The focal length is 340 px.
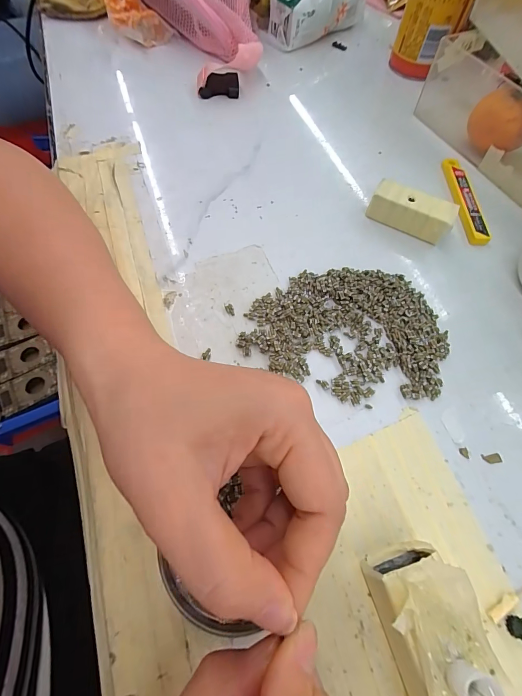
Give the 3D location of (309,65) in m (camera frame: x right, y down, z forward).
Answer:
(0.065, -0.380, 0.419)

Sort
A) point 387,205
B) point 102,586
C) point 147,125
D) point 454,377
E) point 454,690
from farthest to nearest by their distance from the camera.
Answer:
1. point 147,125
2. point 387,205
3. point 454,377
4. point 102,586
5. point 454,690

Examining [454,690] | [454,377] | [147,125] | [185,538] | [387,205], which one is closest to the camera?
[185,538]

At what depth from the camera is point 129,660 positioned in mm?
175

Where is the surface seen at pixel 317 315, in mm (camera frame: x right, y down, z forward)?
(41, -25, 243)

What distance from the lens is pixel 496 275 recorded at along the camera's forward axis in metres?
0.269

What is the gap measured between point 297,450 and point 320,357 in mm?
114

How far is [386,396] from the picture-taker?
226mm

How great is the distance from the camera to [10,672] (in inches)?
9.39

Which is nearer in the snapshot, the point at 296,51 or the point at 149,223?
the point at 149,223

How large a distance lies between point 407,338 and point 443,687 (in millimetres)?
167

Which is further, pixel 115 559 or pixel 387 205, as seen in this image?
pixel 387 205

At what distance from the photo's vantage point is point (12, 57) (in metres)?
0.617

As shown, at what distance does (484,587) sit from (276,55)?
547 millimetres

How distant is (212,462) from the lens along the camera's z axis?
127 millimetres

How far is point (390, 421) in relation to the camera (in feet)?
0.724

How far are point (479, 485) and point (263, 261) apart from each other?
203 mm

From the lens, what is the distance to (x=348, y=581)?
0.189 metres

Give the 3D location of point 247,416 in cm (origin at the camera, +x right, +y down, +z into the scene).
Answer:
(-0.5, 2.3, 12.7)

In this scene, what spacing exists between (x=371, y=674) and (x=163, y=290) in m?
0.242

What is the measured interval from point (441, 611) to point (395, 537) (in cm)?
4.1

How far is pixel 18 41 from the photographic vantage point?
601 mm

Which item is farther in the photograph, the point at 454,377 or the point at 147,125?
the point at 147,125
